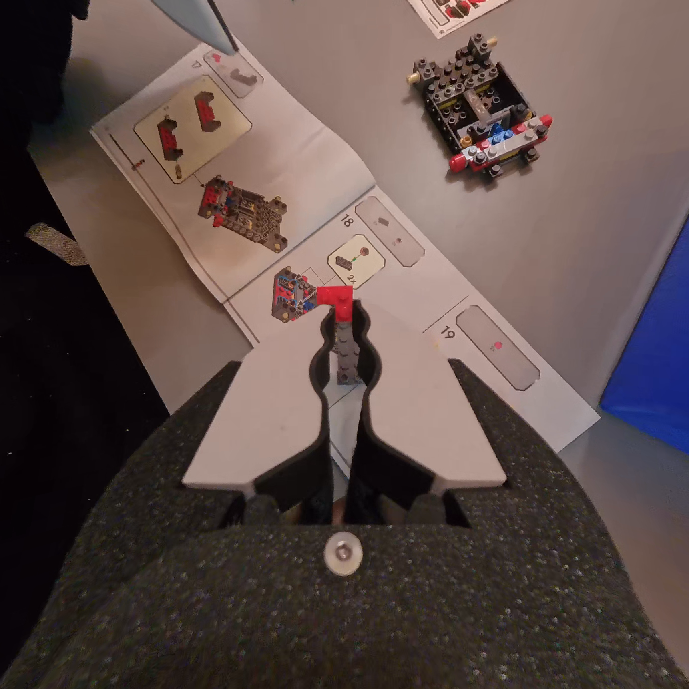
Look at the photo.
[INFO] the yellow callout box at (356, 260) camera range (centimeters): 20.1
[INFO] line length point (363, 244) to the yellow callout box at (356, 260) (centimeters): 1.2
[INFO] range to point (102, 403) (centimeters): 21.2
[INFO] depth diff point (371, 123) - point (607, 226) (centimeters): 2.9
[INFO] larger camera distance point (191, 80) or point (363, 244): point (191, 80)
[INFO] point (626, 3) range from camera (centimeters): 20.7
[INFO] measured depth of point (281, 258) (centimeters): 20.6
